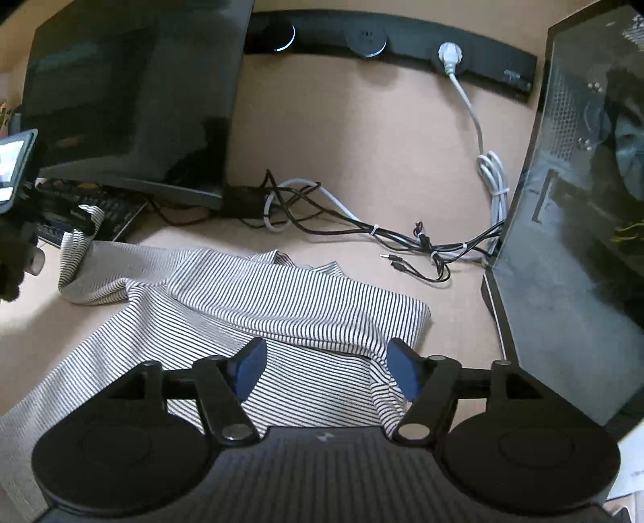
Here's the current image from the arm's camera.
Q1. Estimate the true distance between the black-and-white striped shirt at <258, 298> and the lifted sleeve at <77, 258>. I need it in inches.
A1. 9.5 in

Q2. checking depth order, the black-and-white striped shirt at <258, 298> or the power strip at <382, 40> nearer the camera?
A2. the black-and-white striped shirt

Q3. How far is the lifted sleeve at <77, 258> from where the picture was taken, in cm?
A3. 27.5 cm

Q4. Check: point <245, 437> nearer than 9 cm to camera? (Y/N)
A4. Y

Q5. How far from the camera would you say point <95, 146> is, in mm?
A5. 324 mm

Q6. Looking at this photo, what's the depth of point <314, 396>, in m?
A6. 0.228 m

